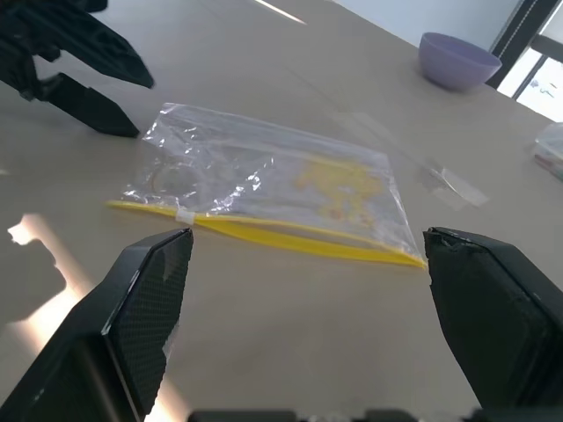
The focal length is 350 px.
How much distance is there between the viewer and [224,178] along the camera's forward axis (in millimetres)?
253

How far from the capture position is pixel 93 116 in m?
0.252

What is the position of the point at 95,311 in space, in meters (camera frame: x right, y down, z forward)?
(-0.032, 0.018, 0.060)

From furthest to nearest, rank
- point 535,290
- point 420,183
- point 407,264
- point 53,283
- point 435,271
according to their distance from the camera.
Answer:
point 420,183 → point 407,264 → point 53,283 → point 435,271 → point 535,290

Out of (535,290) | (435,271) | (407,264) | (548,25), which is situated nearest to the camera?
(535,290)

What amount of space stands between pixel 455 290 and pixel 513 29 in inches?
41.24

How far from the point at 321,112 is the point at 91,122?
0.238 metres

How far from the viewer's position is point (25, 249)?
18.0 centimetres

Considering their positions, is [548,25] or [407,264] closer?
[407,264]

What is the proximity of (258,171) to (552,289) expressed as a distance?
8.69 inches

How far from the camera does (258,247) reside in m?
0.220

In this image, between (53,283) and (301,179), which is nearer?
(53,283)

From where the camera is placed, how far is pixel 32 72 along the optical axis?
0.726ft

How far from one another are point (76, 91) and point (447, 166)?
35.4cm

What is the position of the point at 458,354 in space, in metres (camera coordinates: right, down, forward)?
(0.043, 0.034, 0.081)

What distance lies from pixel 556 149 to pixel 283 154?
42.5cm

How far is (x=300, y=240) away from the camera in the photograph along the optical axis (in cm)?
23.2

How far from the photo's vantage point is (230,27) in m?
0.527

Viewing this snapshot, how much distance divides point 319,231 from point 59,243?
0.156 meters

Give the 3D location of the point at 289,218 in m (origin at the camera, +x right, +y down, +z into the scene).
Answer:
(0.009, 0.005, 0.240)

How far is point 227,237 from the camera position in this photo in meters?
0.220

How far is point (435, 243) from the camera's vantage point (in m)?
0.093

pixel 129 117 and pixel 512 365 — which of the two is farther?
pixel 129 117
